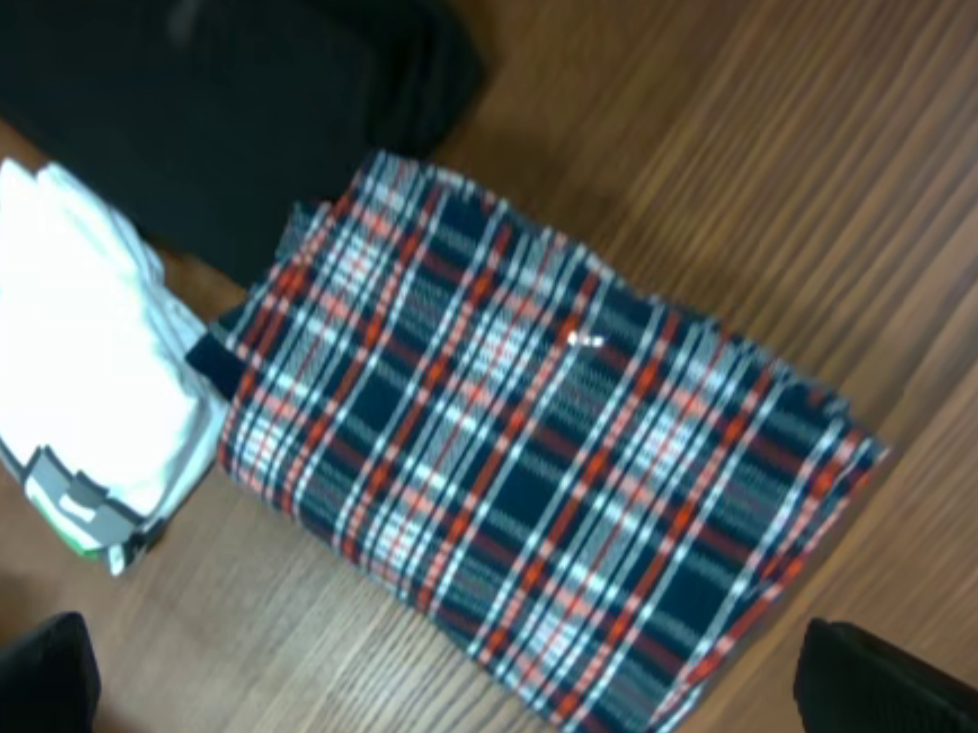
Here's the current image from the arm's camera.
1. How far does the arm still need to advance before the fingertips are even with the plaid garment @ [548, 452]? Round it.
To be level with the plaid garment, the gripper must still advance 17 cm.
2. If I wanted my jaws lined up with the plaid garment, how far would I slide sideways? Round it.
Relative to the jaws, the side-to-side position of the plaid garment is 3 cm right.
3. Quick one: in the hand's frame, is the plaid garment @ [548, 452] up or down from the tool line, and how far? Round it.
For the arm to point straight at the plaid garment @ [548, 452], its up/down shift in the gripper's frame is 7 cm down.
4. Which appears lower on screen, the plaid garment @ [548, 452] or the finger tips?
The finger tips are lower in the photo.
